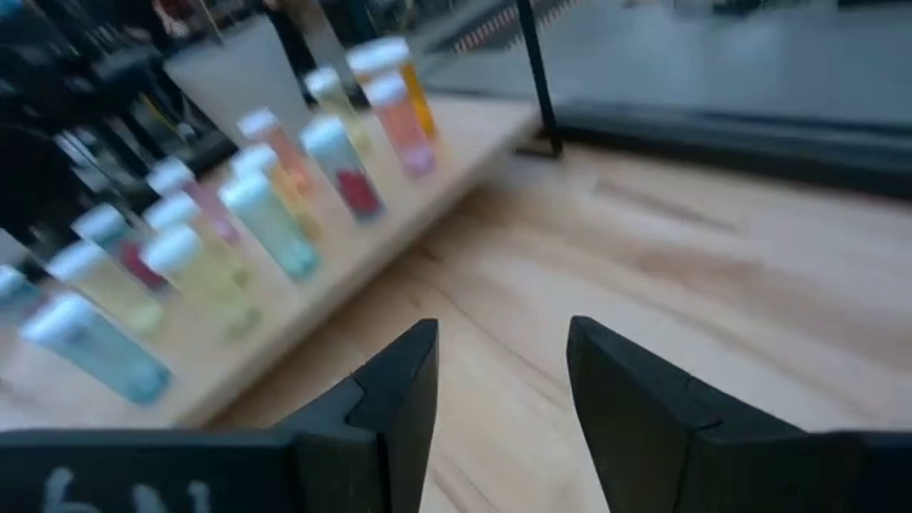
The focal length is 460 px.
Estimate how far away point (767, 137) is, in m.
0.274
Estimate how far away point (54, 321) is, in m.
0.215
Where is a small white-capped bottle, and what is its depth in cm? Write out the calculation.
Pixel: (178, 257)
Opposite edges: (158, 235), (250, 327)
Size in the image = √((250 - 158)² + (327 - 235)²) = 130 px
Real size ≈ 6.9 cm
Depth = focal length · real size / size in the image = 460 · 6.9 / 130 = 24.4 cm
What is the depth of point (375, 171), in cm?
35.8
